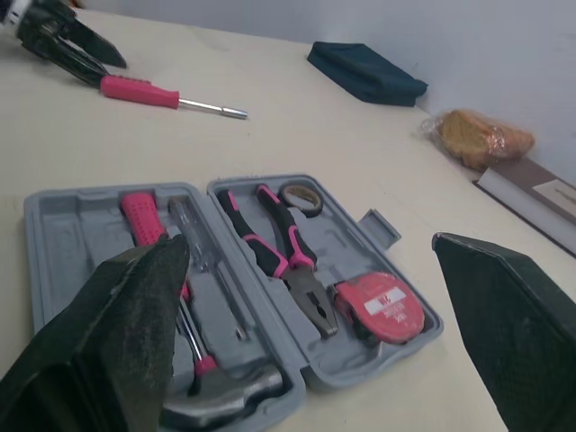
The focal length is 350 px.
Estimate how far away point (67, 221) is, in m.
0.247
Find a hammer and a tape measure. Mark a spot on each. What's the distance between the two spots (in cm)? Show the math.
Hammer: pixel (219, 400), depth ≈ 17.7 cm
Tape measure: pixel (381, 306), depth ≈ 25.2 cm
Difference in the image plane ≈ 10.5 cm
Depth difference = 25.2 − 17.7 = 7.5 cm
Distance = √(difference in the image plane² + depth difference²) = √(10.5² + 7.5²) = 12.9 cm
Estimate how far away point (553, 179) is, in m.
0.579
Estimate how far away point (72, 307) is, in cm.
6.0
